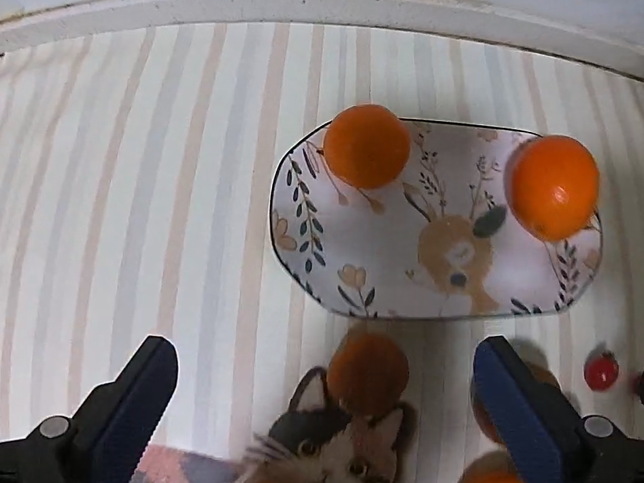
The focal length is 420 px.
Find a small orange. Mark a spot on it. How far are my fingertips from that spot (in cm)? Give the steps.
Where the fingertips would meet: pixel (322, 332), depth ≈ 13.1 cm
Small orange: pixel (367, 143), depth ≈ 28.2 cm
Ahead = object depth − fingertip depth = 28.2 − 13.1 = 15.1 cm
Right of the fingertips ≈ 3.0 cm
Down from the fingertips ≈ -9.0 cm
Straight-line distance = √(ahead² + right² + down²) = √(15.1² + 3.0² + (-9.0)²) = 17.8 cm
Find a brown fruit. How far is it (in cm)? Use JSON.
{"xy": [367, 371], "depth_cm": 24.8}
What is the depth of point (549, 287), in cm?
29.8
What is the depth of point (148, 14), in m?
0.366
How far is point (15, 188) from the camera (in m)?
0.327
